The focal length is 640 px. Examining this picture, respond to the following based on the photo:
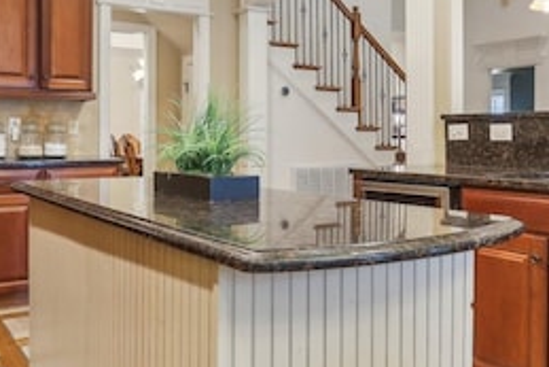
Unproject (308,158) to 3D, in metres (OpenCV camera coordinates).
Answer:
(0.34, -0.26, 6.19)

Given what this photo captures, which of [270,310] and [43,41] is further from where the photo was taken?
[43,41]

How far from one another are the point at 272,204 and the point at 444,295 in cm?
48

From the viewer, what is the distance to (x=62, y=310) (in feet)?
6.54

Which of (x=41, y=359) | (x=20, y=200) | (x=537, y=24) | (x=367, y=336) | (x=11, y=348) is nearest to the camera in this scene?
(x=367, y=336)

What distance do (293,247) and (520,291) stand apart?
5.56 ft

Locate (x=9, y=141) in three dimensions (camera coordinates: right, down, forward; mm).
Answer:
(-1847, -304, 4458)

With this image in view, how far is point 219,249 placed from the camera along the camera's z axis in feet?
3.37

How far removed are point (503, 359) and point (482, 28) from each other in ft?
18.6

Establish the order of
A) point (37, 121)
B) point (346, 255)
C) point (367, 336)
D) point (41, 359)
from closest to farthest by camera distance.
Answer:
point (346, 255)
point (367, 336)
point (41, 359)
point (37, 121)

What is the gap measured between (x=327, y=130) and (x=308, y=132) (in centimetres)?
24

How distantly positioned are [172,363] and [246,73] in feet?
14.1

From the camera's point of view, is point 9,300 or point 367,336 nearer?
point 367,336

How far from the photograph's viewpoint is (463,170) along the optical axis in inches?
123

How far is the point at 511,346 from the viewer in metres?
2.48

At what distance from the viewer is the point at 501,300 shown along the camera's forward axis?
2506 mm

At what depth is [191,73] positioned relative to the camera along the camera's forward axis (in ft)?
18.1

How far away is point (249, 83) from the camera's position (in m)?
5.37

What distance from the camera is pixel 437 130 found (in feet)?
11.7

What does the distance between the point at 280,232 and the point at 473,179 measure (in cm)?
158

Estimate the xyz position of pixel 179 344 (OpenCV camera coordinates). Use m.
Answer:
(-0.18, 0.30, 1.24)

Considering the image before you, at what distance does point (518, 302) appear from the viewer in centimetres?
244

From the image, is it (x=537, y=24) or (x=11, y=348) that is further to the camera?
(x=537, y=24)
